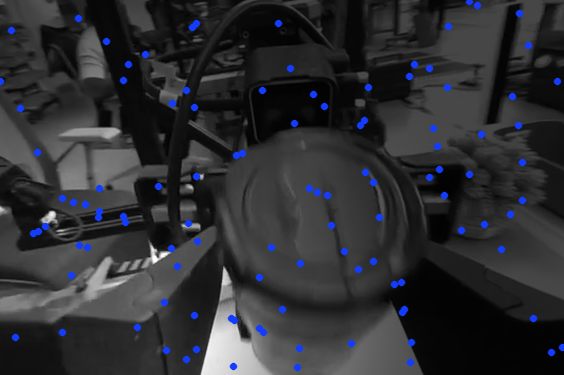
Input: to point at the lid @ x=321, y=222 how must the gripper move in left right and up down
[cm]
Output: 0.1 right, 2.4 up
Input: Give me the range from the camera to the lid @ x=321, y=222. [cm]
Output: 7.0
